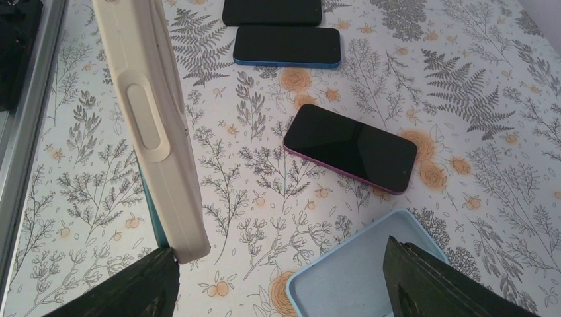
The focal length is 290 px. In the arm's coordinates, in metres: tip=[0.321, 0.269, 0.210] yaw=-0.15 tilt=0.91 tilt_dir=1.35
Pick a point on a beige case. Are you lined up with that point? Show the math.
Beige case: at (131, 19)
Going straight down, the gripper lands at: (273, 289)
Gap right in the image ≈ -0.046 m
Gap up in the image ≈ 0.057 m
Image right, in the arm's axes = (cos(yaw), sin(yaw)) = (cos(-0.15), sin(-0.15)) = (0.989, -0.149)
Image up, in the arm's axes = (-sin(yaw), cos(yaw)) = (0.149, 0.989)
Move = gap right × image right + gap up × image up = -0.046 × (0.989, -0.149) + 0.057 × (0.149, 0.989) = (-0.037, 0.063) m
New position = tip + move = (0.321, 0.269) + (-0.037, 0.063) = (0.284, 0.332) m
Length of the move = √((-0.037)² + 0.063²) = 0.073 m
Lined up (within 0.02 m)? 0.073 ≥ 0.02, so no
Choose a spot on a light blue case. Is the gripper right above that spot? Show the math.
Light blue case: at (337, 288)
Going straight down, the gripper lands at: (273, 289)
Gap right in the image ≈ 0.063 m
Gap up in the image ≈ 0.000 m
Image right, in the arm's axes = (cos(yaw), sin(yaw)) = (cos(-0.15), sin(-0.15)) = (0.989, -0.149)
Image up, in the arm's axes = (-sin(yaw), cos(yaw)) = (0.149, 0.989)
Move = gap right × image right + gap up × image up = 0.063 × (0.989, -0.149) + 0.000 × (0.149, 0.989) = (0.062, -0.009) m
New position = tip + move = (0.321, 0.269) + (0.062, -0.009) = (0.383, 0.260) m
Length of the move = √(0.062² + (-0.009)²) = 0.063 m
Lined up (within 0.02 m)? 0.063 ≥ 0.02, so no
